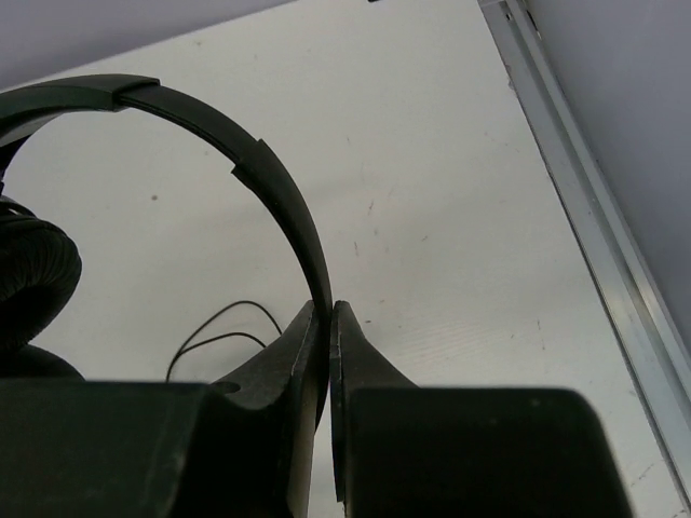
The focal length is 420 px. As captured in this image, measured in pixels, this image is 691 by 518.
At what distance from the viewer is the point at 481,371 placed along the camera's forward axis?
345mm

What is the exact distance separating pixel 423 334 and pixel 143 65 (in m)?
0.463

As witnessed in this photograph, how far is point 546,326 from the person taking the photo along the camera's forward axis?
0.347 meters

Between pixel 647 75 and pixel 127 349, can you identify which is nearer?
pixel 647 75

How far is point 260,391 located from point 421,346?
301 millimetres

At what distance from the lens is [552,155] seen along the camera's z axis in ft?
1.306

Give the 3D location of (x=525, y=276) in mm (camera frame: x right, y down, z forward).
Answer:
(154, 10, 362)

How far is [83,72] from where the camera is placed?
1.732 ft

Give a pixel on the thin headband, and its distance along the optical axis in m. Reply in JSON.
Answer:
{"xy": [271, 183], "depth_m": 0.109}

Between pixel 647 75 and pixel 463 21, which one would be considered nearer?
pixel 647 75

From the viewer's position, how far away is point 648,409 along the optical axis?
32.0 centimetres

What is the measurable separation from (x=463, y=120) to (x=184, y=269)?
1.032ft

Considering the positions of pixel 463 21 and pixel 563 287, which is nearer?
pixel 563 287

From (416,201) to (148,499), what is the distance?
38.7 cm

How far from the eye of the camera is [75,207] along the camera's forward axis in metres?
0.466

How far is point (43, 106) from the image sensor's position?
0.331 feet

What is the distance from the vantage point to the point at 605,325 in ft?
1.114

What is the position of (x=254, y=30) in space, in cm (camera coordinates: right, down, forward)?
(-10.9, -28.0, 50.0)
